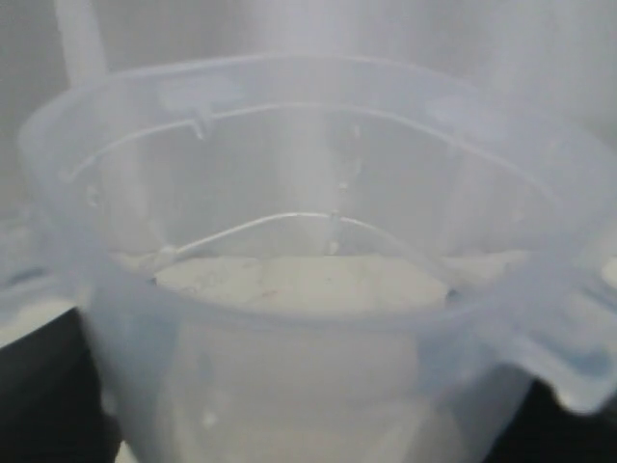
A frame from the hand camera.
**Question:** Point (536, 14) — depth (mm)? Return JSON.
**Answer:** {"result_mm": 294}

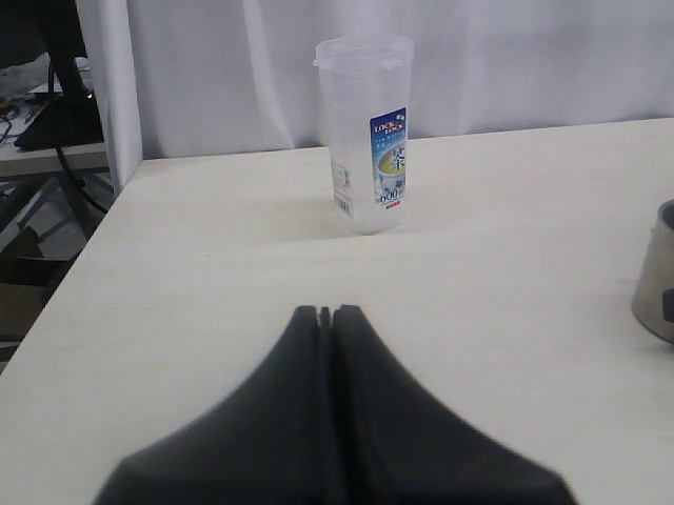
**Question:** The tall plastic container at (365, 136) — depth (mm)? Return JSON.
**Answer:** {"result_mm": 438}

